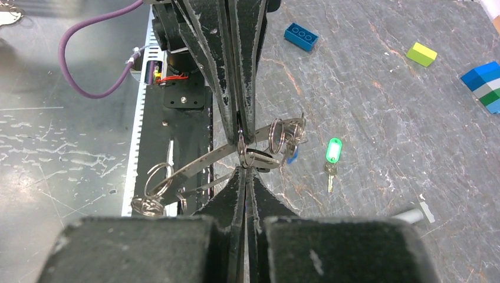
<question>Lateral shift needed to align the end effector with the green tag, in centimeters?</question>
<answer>right: 14.9 centimetres</answer>
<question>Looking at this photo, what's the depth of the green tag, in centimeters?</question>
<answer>44.2 centimetres</answer>
